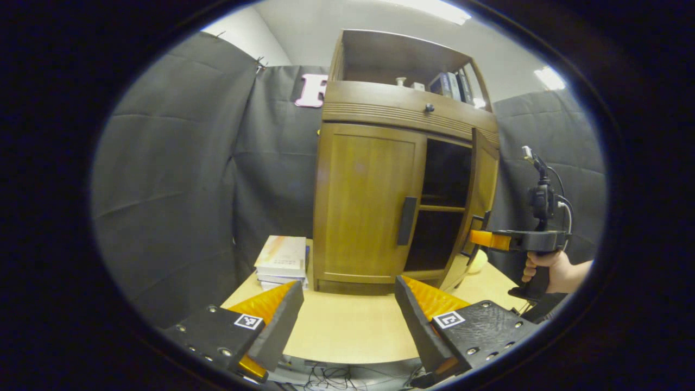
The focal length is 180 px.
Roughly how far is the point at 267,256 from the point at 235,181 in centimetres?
55.2

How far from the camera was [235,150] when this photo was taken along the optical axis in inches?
32.18

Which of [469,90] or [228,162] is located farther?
[228,162]

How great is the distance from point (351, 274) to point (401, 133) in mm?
494

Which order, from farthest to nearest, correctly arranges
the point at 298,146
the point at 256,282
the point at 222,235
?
the point at 298,146
the point at 222,235
the point at 256,282

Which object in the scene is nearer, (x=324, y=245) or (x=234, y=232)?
(x=324, y=245)

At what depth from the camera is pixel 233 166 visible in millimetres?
805

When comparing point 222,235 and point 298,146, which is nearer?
point 222,235

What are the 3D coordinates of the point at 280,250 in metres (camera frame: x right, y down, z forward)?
(-0.261, 0.242, 0.632)

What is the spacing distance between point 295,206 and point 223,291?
29.29 inches

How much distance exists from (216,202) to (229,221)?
151 millimetres

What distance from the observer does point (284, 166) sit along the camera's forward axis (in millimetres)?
924

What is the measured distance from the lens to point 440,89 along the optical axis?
1.692ft

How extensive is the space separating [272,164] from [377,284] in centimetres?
86.2

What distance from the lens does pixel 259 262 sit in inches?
20.36

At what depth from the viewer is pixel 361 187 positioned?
0.449 metres

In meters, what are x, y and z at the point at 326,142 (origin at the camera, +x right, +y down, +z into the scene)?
(-0.052, -0.162, 0.430)

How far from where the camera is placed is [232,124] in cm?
72.9

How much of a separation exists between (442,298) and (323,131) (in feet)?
1.493

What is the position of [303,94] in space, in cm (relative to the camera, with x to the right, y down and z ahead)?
(-26.9, -74.6, 90.0)

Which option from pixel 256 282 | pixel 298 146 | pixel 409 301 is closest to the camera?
pixel 409 301

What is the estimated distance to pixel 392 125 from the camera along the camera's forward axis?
42.0 cm

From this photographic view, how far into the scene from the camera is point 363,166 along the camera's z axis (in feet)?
1.440
